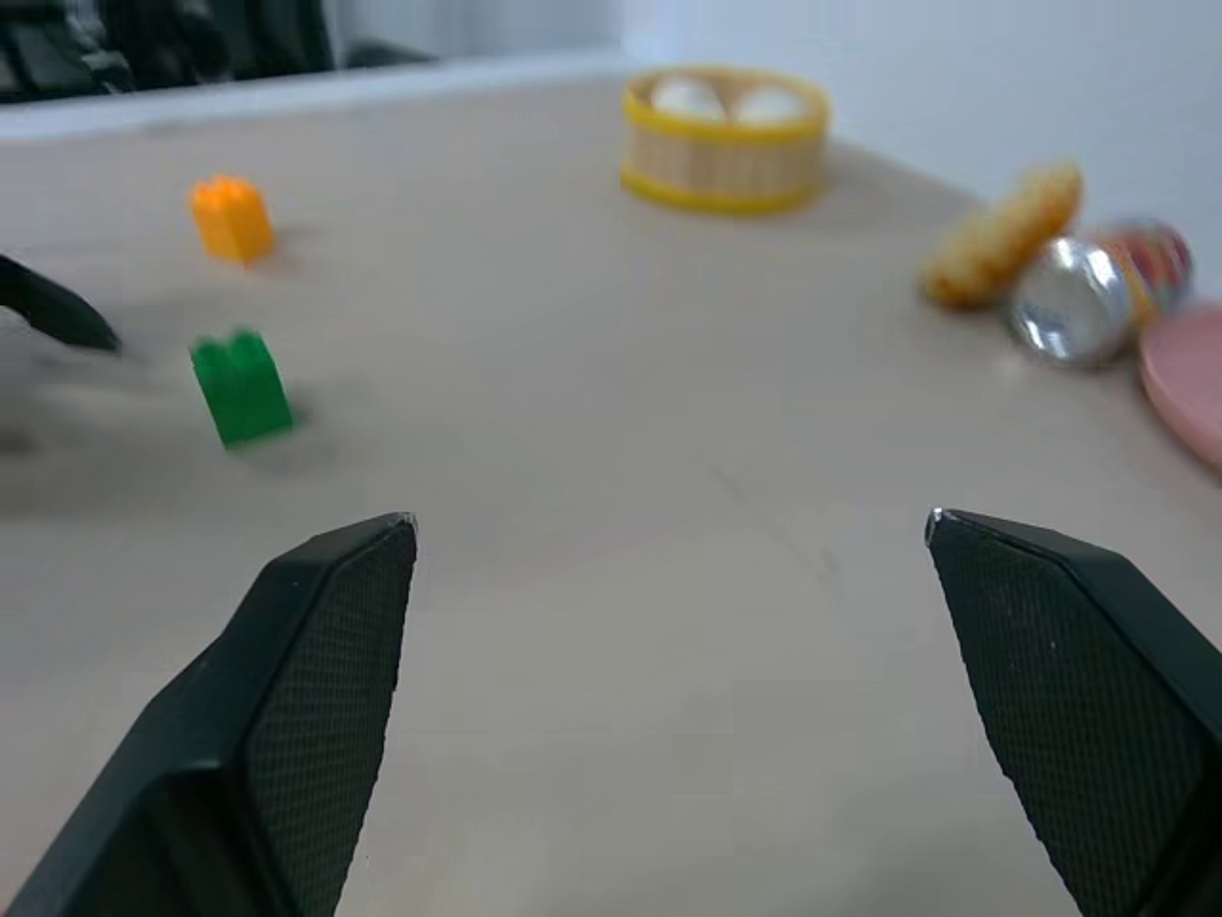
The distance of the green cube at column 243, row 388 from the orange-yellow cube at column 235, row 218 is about 7.6 inches.
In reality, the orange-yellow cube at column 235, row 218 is 1.7 inches wide.
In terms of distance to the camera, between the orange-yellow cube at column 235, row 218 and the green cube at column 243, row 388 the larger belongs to the orange-yellow cube.
